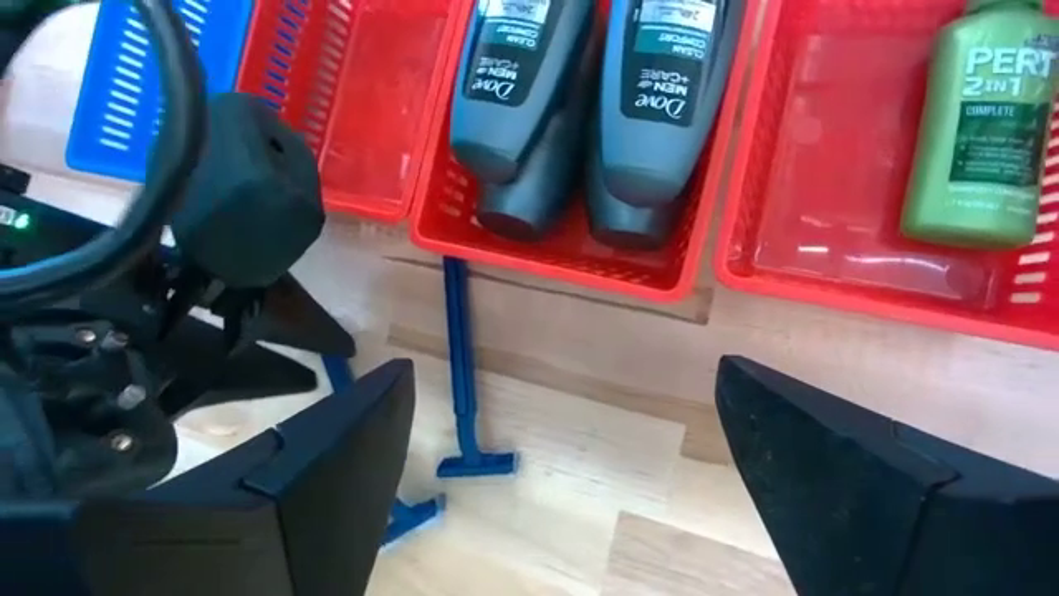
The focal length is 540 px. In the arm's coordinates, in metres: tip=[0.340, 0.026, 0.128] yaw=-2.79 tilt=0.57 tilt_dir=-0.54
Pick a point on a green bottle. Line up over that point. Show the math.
Green bottle: at (982, 116)
Going straight down, the gripper lands at: (670, 360)
Error right in the picture: about 0.113 m
Error up in the picture: about 0.090 m
Picture right, in the arm's axes = (cos(yaw), sin(yaw)) = (cos(-2.79), sin(-2.79)) = (-0.939, -0.344)
Picture up, in the arm's axes = (-sin(yaw), cos(yaw)) = (0.344, -0.939)
Move = error right * picture right + error up * picture up = 0.113 * (-0.939, -0.344) + 0.090 * (0.344, -0.939) = (-0.075, -0.123) m
Target = tip + move = (0.340, 0.026) + (-0.075, -0.123) = (0.265, -0.097) m
Distance to move = sqrt((-0.075)^2 + (-0.123)^2) = 0.144 m
Lined up before the move (within 0.02 m)? 0.144 >= 0.02, so no
